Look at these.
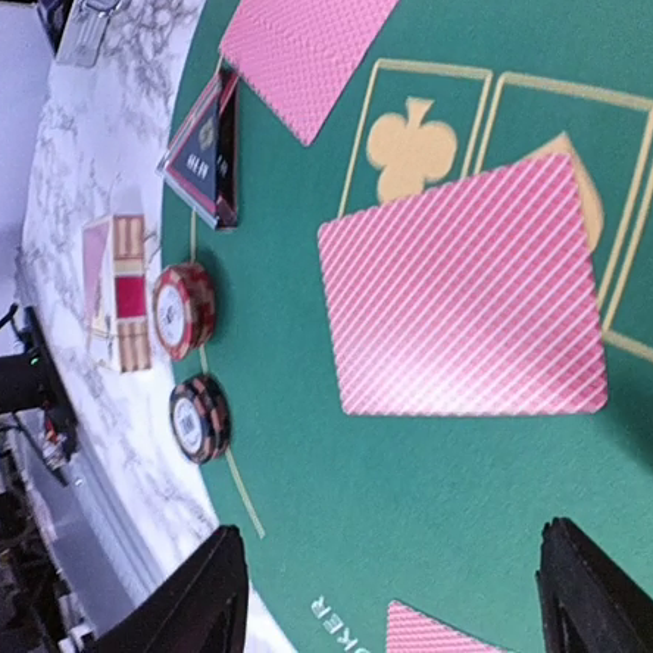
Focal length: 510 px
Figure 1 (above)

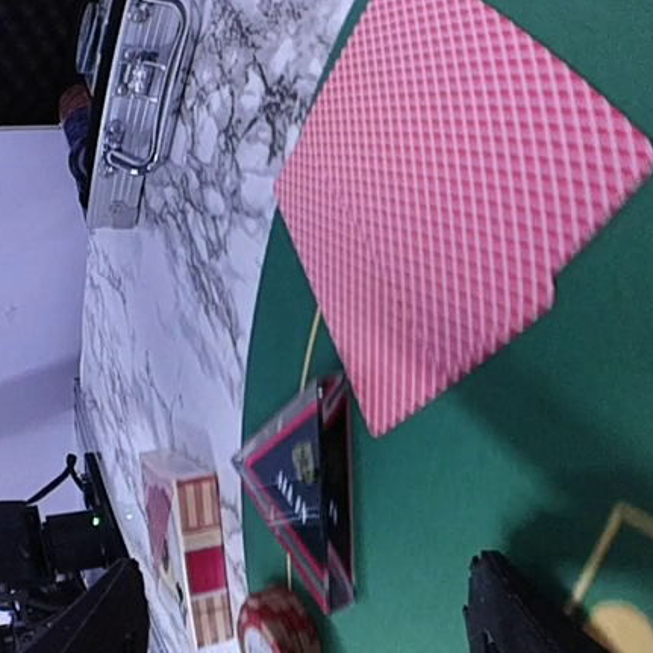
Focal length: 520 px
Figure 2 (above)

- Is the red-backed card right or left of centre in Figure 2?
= right
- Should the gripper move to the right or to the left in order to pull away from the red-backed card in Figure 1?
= left
